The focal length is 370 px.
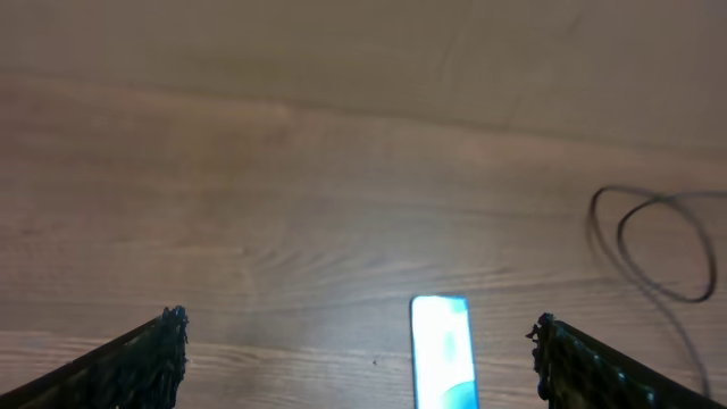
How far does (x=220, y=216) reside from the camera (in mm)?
500

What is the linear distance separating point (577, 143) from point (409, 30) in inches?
14.89

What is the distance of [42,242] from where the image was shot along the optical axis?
1.487ft

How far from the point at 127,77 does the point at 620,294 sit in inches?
31.67

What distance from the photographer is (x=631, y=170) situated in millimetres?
638

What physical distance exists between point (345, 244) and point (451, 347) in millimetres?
187

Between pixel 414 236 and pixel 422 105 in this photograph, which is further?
pixel 422 105

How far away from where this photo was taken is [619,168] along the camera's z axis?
2.085ft

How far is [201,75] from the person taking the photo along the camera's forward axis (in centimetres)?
55.7

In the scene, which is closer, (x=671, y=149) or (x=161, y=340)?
(x=161, y=340)

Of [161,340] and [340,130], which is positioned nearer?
[161,340]

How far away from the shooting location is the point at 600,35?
48.1cm

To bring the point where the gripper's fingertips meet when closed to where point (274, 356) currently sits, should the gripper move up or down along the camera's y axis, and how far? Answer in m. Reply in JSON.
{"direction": "down", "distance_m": 0.144}

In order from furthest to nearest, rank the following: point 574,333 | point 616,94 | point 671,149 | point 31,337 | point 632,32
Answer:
point 671,149, point 616,94, point 632,32, point 31,337, point 574,333

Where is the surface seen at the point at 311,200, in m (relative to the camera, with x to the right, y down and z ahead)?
(-0.075, -0.007, 0.529)

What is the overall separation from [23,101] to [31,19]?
125mm

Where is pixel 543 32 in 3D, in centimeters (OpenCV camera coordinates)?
(23.4, -22.6, 47.8)

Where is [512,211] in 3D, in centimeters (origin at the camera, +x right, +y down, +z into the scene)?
(22.8, 1.0, 56.6)

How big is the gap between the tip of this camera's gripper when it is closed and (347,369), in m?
0.378

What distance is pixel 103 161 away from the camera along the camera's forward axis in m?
0.513

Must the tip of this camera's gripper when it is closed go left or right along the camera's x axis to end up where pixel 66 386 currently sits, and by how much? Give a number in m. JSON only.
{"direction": "left", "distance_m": 0.047}

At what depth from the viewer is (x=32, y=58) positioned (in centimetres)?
53.5

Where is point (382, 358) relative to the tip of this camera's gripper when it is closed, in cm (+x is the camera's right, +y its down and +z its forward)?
(2.3, 15.2, 35.2)

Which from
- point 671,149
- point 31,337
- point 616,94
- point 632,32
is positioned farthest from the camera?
point 671,149

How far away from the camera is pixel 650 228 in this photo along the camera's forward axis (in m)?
0.587

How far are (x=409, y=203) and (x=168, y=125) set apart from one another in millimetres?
380

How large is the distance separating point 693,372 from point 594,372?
608mm
